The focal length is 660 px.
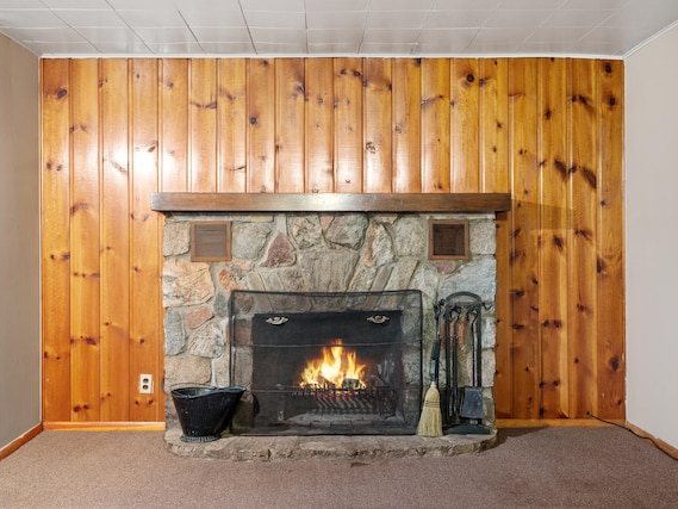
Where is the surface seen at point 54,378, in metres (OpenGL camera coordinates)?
(-1.63, -0.71, -3.78)

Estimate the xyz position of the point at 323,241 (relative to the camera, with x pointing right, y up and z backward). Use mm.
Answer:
(-82, 69, -3507)

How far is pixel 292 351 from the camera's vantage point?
352cm

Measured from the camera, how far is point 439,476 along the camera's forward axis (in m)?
3.00

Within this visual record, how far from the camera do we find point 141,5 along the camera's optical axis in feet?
9.95

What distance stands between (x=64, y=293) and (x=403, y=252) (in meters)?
1.94

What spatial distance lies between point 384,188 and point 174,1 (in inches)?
59.1

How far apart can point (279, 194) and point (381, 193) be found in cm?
53

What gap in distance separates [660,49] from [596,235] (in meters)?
1.05

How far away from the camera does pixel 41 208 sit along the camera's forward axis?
3767 millimetres

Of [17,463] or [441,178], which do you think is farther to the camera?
[441,178]

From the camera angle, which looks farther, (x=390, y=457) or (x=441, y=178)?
(x=441, y=178)

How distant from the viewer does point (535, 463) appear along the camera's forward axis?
3.18m

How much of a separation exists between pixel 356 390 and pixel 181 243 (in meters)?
1.21

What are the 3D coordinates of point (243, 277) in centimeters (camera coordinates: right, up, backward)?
(-50, -12, -350)

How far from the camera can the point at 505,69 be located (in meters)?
3.81

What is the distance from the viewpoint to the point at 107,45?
11.8ft

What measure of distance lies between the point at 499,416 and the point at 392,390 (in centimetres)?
74

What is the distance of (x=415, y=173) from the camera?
380 cm

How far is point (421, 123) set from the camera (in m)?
3.80
